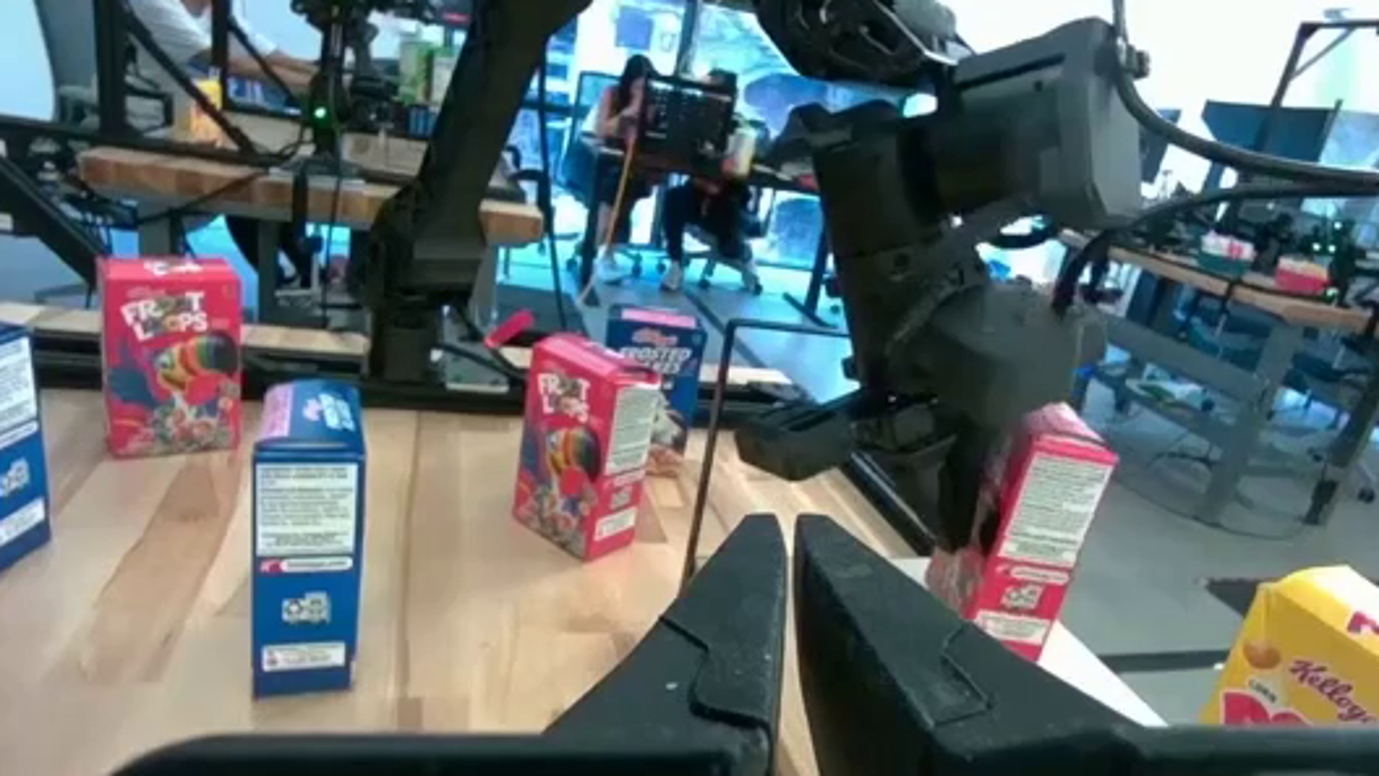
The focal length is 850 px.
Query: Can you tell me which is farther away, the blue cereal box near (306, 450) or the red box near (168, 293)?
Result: the red box
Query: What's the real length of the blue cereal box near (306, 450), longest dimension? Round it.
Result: 0.14m
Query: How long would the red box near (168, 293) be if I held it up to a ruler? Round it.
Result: 0.13m
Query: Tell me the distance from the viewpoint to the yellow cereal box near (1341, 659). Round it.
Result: 0.25m
